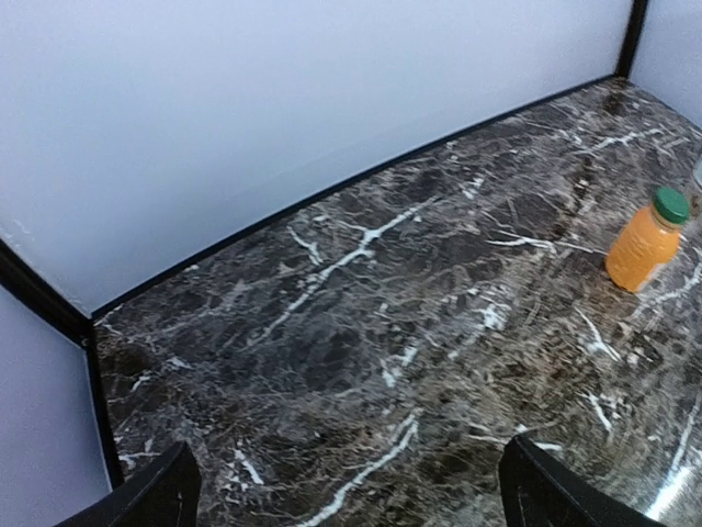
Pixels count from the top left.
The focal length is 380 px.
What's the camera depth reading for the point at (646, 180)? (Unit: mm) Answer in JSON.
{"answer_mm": 424}
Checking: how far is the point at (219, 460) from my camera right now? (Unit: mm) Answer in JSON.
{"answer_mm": 295}
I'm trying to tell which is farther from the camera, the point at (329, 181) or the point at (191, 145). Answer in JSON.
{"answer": "point at (329, 181)"}
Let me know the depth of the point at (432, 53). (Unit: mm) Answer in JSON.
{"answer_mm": 424}
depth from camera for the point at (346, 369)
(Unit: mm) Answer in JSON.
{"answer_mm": 335}
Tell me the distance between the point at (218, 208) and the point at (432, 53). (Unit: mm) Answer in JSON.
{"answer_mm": 335}
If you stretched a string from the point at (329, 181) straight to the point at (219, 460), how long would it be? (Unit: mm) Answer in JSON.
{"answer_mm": 362}
